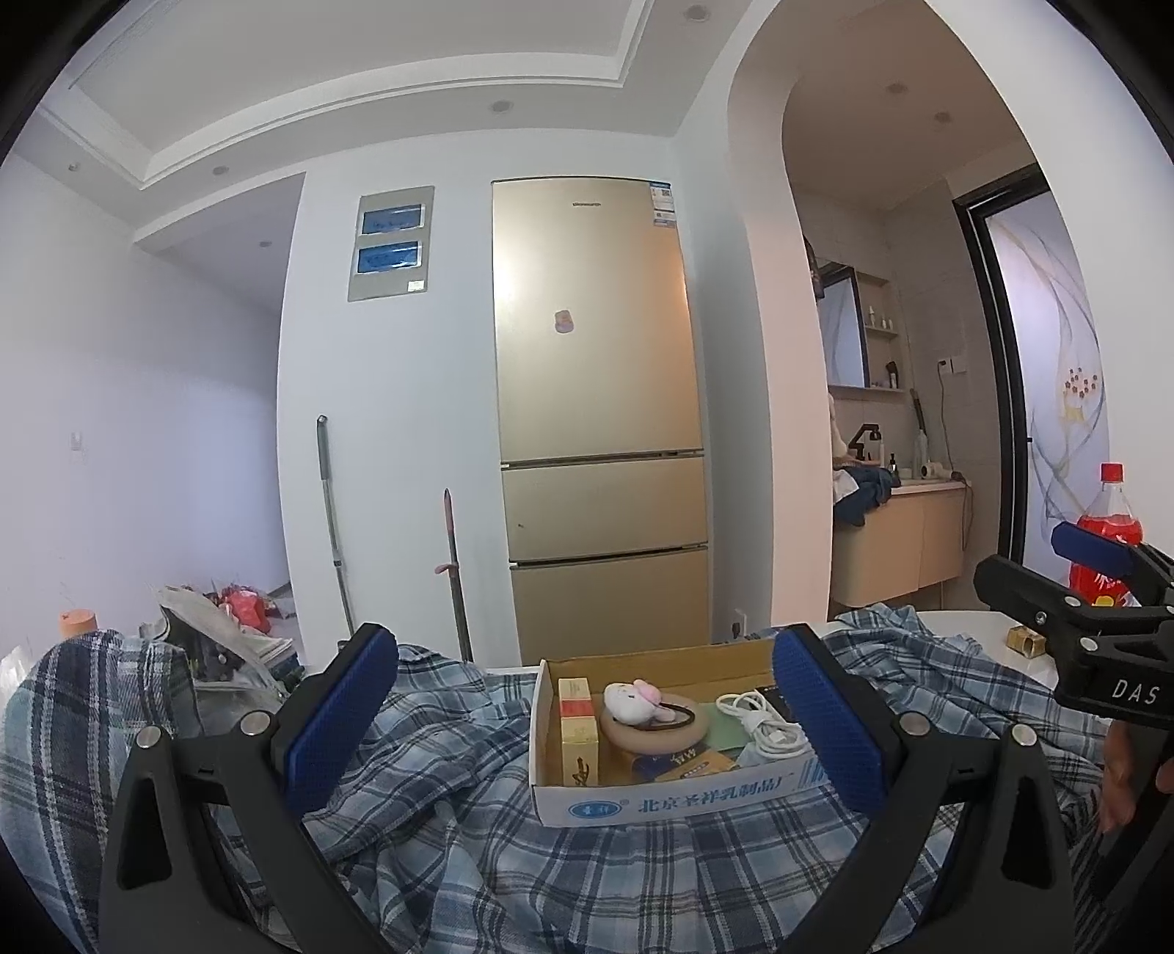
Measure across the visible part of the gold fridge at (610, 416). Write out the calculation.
Physical span ≈ 51.7 cm
Edges: (500, 423), (699, 411)
Span in pixels = sqrt((699 - 500)^2 + (423 - 411)^2) = 199 px
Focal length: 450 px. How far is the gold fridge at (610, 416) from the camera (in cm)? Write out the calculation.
Depth = focal length * physical span / span in pixels = 450 * 51.7 / 199 = 116.9 cm
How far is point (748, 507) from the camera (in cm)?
144.3
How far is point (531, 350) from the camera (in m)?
1.086
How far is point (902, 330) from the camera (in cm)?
179.6
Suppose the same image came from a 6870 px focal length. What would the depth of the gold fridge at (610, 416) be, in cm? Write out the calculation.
Depth = focal length * physical span / span in pixels = 6870 * 51.7 / 199 = 1784.8 cm
